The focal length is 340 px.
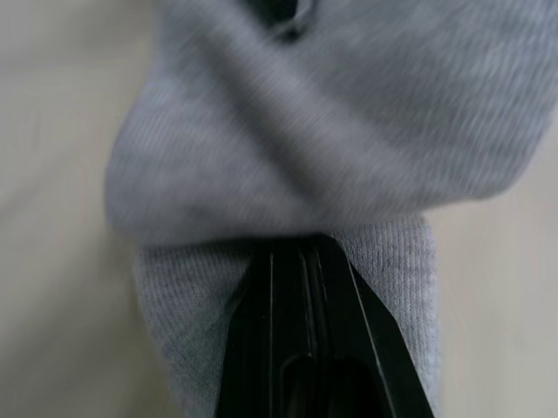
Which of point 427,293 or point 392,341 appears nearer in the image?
point 392,341

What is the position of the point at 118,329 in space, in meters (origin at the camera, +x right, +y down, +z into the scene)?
(-0.040, 0.031, 0.084)

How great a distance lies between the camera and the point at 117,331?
84 millimetres

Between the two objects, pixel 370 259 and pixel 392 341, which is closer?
pixel 392 341

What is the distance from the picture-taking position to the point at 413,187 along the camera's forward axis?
0.220 feet

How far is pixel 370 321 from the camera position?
2.41 inches

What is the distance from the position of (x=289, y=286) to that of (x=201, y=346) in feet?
0.090

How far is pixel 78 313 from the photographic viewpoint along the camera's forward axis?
8.9cm

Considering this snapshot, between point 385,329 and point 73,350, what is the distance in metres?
0.076

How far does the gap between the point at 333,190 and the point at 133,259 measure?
52 mm

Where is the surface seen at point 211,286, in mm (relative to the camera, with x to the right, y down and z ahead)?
(-15, 19, 79)

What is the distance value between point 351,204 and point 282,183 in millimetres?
15

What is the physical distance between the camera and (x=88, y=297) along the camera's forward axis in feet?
0.292

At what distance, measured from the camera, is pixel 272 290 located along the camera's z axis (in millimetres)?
65

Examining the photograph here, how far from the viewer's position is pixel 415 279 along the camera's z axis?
0.081 m

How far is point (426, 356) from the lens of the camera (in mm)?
80

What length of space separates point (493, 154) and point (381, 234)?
30mm

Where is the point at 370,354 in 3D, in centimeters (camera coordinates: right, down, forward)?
(1.5, 2.5, 5.6)

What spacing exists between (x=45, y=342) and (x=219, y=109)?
76 millimetres

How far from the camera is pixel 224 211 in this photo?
70 millimetres
